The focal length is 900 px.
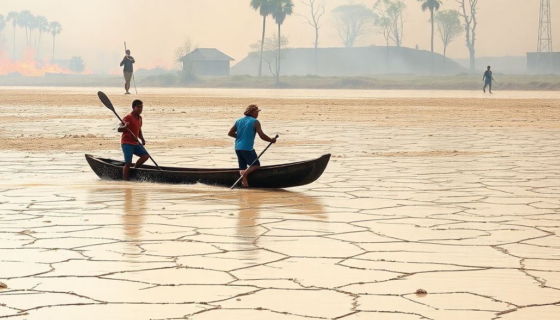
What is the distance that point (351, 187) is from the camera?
34.0ft

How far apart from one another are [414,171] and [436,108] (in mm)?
19556

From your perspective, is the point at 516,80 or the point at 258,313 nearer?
the point at 258,313

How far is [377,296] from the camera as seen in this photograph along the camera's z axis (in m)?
5.19

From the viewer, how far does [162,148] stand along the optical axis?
1561 cm

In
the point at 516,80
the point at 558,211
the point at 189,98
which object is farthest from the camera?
the point at 516,80

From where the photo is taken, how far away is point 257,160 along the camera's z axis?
10177 mm

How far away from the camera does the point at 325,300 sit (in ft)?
16.7

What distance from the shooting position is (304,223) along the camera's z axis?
25.7ft

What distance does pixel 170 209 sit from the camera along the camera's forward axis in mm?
8636

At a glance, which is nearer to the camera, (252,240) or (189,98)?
(252,240)

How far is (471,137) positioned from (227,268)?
503 inches

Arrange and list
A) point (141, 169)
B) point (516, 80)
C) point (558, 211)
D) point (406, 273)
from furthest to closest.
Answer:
point (516, 80) → point (141, 169) → point (558, 211) → point (406, 273)

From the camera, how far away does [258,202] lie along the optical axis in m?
9.23

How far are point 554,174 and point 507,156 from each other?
2529mm

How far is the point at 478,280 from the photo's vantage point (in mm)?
5620

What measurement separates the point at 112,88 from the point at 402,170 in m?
64.7

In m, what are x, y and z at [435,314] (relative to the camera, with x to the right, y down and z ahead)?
(0.82, 0.82, 4.82)

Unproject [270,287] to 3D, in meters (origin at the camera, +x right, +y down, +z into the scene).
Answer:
(-0.06, 0.76, 5.40)

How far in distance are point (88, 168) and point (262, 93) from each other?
136 ft

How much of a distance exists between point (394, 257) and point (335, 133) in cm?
1301

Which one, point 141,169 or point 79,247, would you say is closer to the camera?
point 79,247

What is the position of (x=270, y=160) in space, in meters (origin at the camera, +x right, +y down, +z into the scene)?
(-0.15, 0.01, 13.55)
